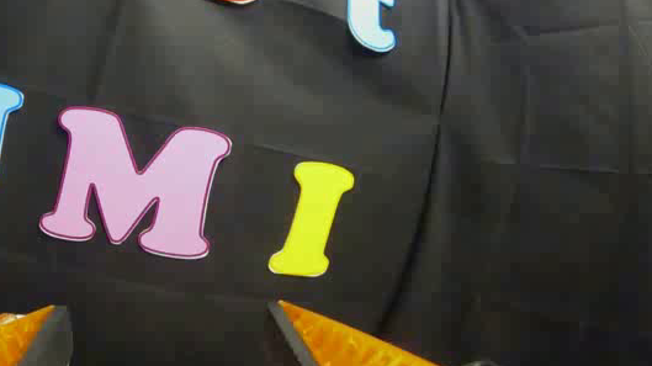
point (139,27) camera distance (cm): 69.6
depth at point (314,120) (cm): 92.2
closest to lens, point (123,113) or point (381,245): point (123,113)
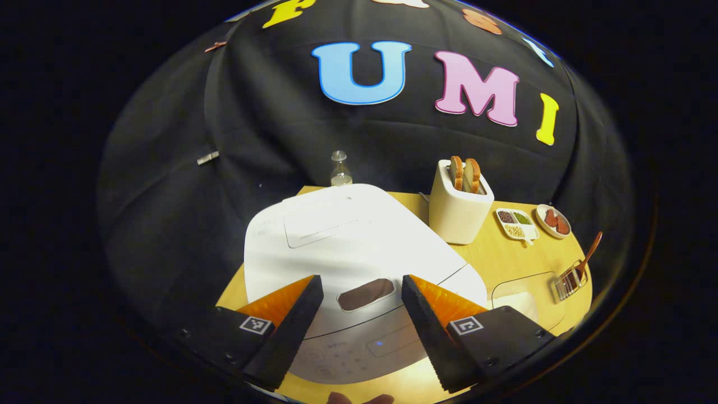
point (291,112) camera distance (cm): 53.8
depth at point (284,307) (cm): 9.4
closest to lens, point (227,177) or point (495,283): point (495,283)
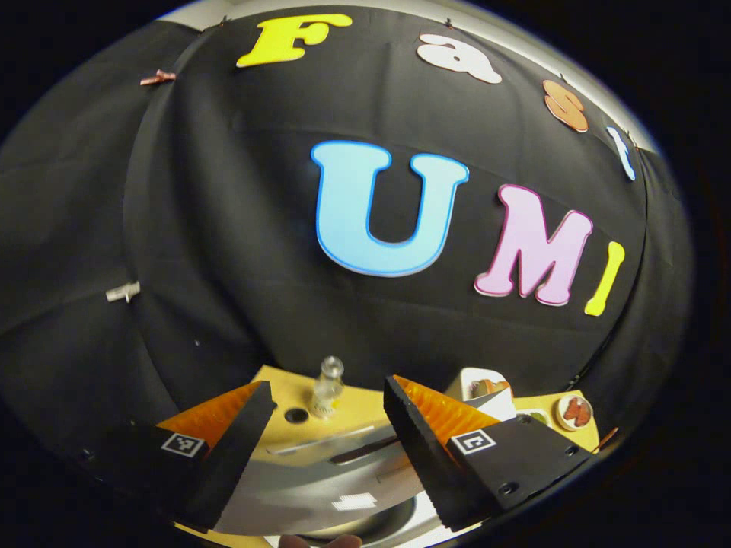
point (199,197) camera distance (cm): 45.4
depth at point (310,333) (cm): 59.3
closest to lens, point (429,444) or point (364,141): point (429,444)
